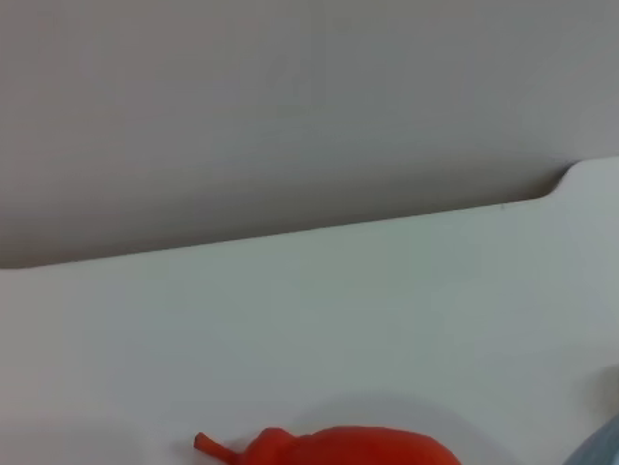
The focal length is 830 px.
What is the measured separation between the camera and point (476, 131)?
0.443 meters

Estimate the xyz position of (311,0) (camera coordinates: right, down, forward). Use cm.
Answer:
(0.1, -8.8, 31.9)

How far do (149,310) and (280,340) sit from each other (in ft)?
0.192

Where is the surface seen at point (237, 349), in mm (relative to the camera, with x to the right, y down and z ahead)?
(-31, 50, 353)

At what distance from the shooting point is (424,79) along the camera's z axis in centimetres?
38.8

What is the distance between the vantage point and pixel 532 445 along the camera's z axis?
1.227 ft

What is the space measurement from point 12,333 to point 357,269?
164 millimetres

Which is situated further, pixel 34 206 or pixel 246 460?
pixel 34 206

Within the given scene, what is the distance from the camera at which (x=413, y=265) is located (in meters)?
0.421

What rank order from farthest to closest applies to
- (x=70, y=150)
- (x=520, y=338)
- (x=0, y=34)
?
1. (x=520, y=338)
2. (x=70, y=150)
3. (x=0, y=34)

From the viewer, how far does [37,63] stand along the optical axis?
0.291 meters

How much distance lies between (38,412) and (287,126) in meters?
0.161

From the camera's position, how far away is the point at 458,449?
35.9 cm

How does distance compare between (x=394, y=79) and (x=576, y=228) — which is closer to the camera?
(x=394, y=79)

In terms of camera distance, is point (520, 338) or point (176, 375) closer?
point (176, 375)

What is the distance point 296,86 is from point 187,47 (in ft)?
0.193

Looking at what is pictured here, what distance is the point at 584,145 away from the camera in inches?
19.95

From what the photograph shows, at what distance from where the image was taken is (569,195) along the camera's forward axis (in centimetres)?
50.1

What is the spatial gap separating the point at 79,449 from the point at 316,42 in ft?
0.600

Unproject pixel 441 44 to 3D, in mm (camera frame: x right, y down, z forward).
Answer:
(58, -83, 372)

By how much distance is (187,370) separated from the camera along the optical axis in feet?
1.109

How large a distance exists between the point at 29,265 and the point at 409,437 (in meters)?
0.193

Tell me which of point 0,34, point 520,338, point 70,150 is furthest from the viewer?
point 520,338
